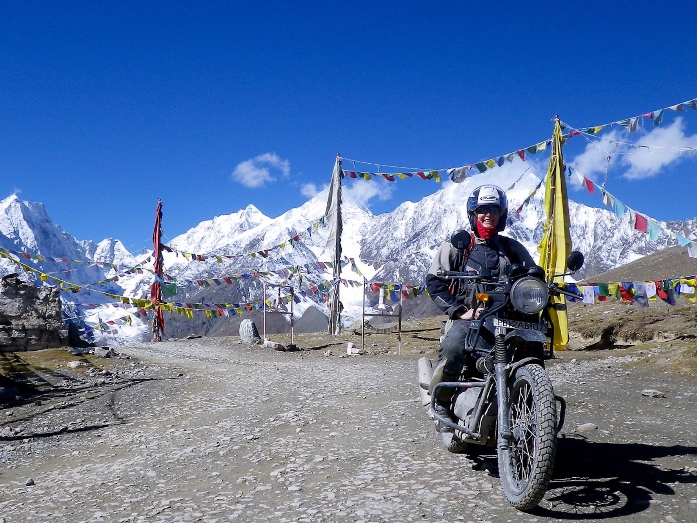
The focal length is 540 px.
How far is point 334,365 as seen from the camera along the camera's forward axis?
13831mm

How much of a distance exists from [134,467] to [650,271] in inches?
1539

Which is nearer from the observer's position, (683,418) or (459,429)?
(459,429)

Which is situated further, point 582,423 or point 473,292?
point 582,423

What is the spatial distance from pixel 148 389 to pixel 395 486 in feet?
26.9

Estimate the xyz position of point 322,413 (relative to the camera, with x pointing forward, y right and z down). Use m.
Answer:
(7.52, -0.35, 2.10)

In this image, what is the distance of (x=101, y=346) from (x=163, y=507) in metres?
13.7

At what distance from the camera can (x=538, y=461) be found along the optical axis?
3.28m

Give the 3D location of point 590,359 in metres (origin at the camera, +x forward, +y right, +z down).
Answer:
(12.76, 5.79, 2.33)

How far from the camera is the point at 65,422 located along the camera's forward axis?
8463 millimetres

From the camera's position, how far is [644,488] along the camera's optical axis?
3846mm

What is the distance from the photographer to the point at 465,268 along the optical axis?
4.73 meters

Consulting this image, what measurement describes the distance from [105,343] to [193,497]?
19678mm

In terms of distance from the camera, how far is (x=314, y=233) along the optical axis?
89.3 feet

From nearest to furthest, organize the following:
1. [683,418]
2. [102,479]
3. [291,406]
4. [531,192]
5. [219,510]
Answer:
[219,510] < [102,479] < [683,418] < [291,406] < [531,192]

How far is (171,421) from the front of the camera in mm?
7988

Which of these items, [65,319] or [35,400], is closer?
[35,400]

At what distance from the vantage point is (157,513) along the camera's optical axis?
406 centimetres

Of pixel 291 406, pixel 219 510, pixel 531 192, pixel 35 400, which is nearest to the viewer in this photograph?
pixel 219 510

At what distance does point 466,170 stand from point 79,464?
15534mm

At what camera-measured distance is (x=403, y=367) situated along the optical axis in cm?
1273

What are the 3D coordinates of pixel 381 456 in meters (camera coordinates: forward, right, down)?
(5.16, 0.32, 1.86)

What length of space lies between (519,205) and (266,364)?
8679mm
